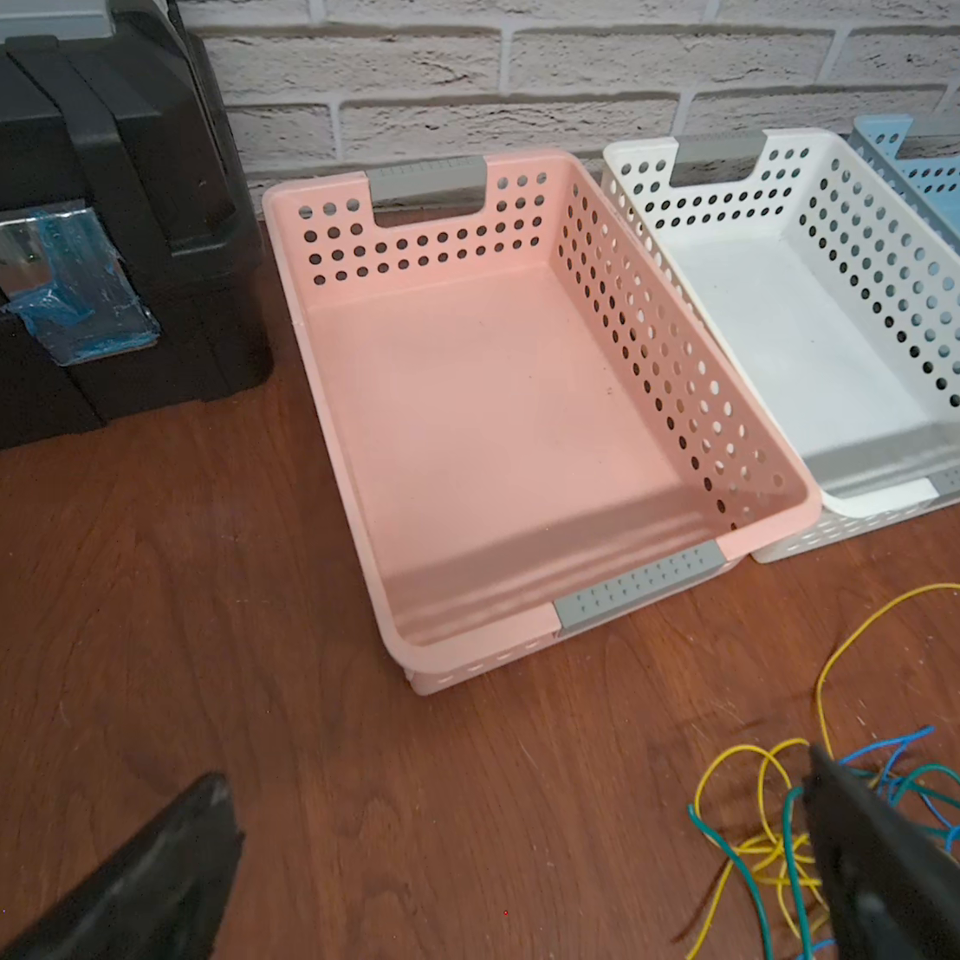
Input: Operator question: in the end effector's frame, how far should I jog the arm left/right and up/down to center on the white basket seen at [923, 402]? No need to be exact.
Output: right by 11 inches, down by 3 inches
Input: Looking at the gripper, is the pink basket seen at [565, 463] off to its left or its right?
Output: right
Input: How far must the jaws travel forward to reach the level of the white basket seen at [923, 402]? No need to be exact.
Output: 13 inches
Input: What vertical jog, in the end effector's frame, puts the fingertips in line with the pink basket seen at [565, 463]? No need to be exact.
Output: down by 3 inches
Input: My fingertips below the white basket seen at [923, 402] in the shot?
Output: yes
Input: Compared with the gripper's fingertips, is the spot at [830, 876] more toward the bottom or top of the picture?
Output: bottom
